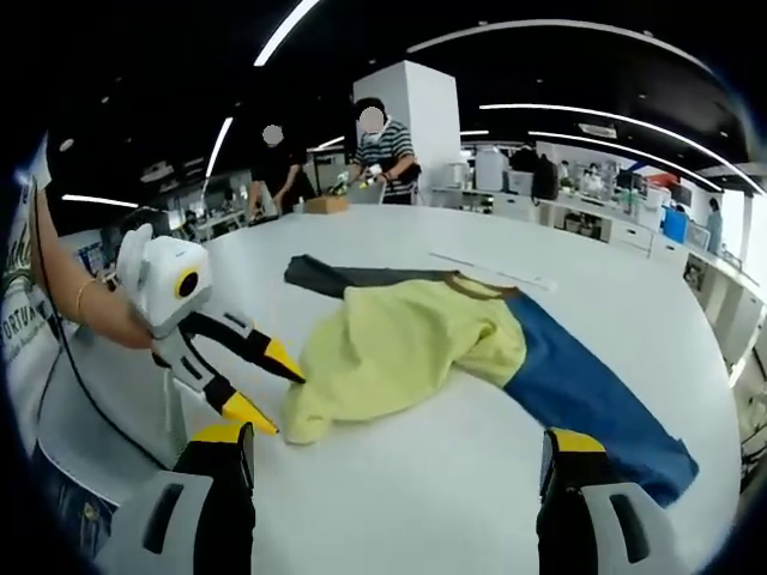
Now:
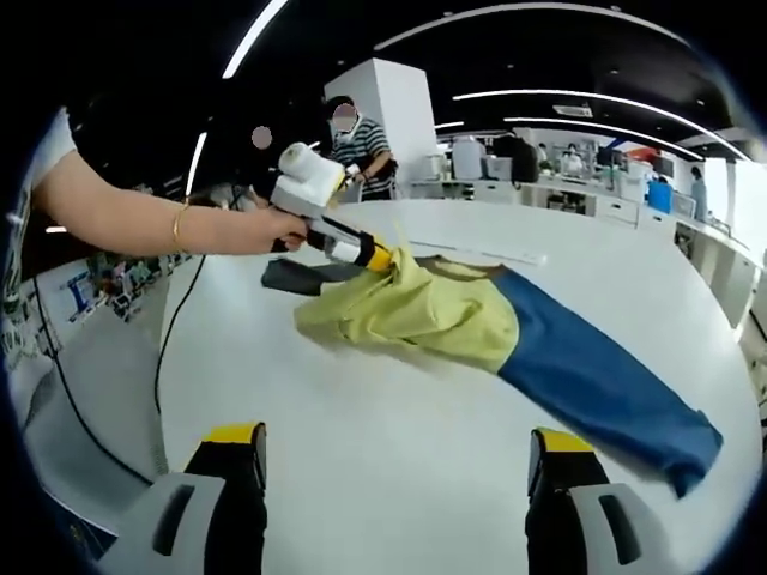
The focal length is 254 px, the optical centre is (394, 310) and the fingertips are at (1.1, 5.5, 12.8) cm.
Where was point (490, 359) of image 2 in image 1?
[498, 375]
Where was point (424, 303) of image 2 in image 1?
[442, 318]
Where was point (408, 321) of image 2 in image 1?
[425, 334]
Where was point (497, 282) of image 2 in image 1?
[510, 303]
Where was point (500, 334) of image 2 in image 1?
[509, 353]
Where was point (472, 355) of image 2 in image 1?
[482, 369]
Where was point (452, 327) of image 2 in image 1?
[467, 344]
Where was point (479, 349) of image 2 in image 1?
[490, 364]
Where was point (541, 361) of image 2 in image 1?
[543, 381]
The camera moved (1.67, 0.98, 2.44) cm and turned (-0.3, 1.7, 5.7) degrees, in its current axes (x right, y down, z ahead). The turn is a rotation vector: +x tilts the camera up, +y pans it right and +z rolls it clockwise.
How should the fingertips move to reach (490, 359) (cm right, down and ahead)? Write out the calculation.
Match in image 1: (498, 375)
Lens distortion: small
With the camera's turn undone = (498, 375) rotated by (0.3, -1.7, -5.7) degrees = (495, 363)
Parallax in x = 495 - 490 = 5 px, too small to triangulate
Estimated depth: about 21.1 cm
Right of the camera: about 8.6 cm
Down from the camera: about 4.4 cm
From the fingertips = (right, down, depth) - fingertips = (8.6, 4.4, 21.1) - (1.1, 5.5, 12.8) = (7.5, -1.1, 8.3) cm
Between the fingers? no
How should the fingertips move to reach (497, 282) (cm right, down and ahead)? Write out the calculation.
Match in image 1: (510, 303)
Lens distortion: small
With the camera's turn undone = (510, 303) rotated by (0.3, -1.7, -5.7) degrees = (500, 291)
Parallax in y = 291 - 282 = 9 px, too small to triangulate
Estimated depth: about 33.3 cm
Right of the camera: about 14.5 cm
Down from the camera: about -4.0 cm
From the fingertips = (right, down, depth) - fingertips = (14.5, -4.0, 33.3) - (1.1, 5.5, 12.8) = (13.4, -9.5, 20.5) cm
Between the fingers? no
